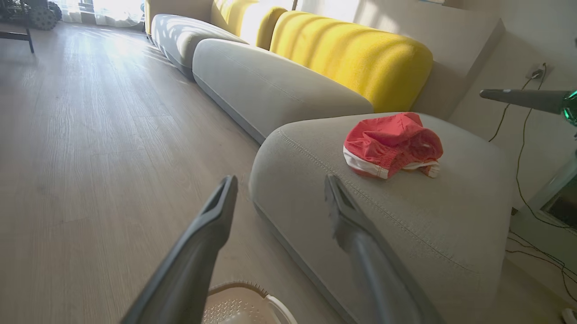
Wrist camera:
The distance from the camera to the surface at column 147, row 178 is 28.6in.
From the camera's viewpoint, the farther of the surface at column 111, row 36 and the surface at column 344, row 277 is the surface at column 111, row 36.
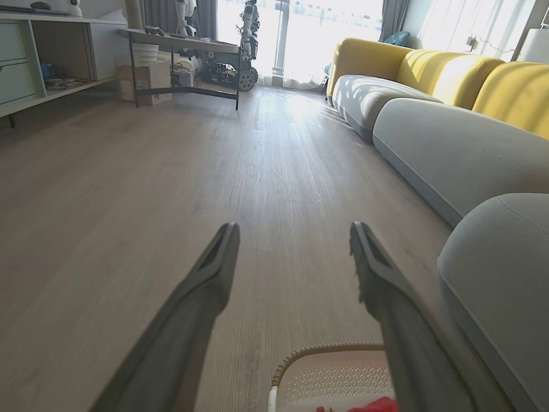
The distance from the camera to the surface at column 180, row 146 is 55.5in.
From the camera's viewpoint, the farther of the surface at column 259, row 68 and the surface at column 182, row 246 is the surface at column 259, row 68.
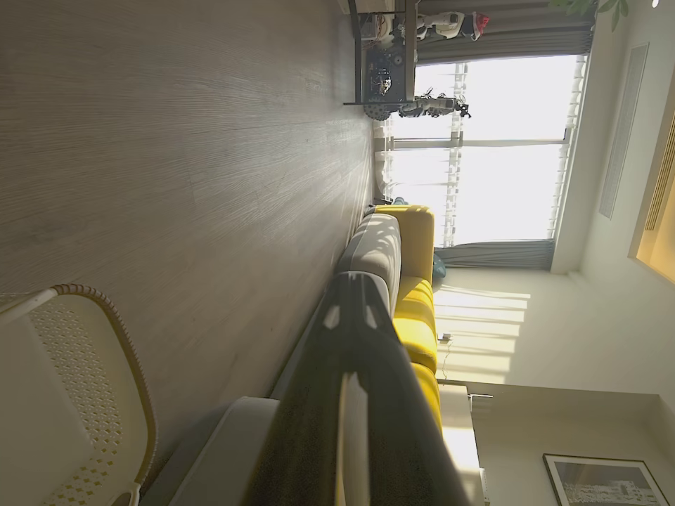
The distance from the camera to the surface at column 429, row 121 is 140.3in.
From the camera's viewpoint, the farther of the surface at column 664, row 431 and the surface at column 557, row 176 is the surface at column 557, row 176.
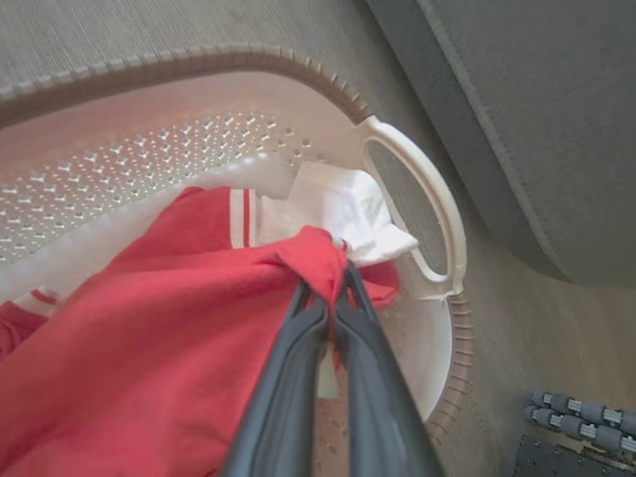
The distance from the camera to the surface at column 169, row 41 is 10.8in.
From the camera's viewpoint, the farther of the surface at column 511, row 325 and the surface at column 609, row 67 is the surface at column 511, row 325.
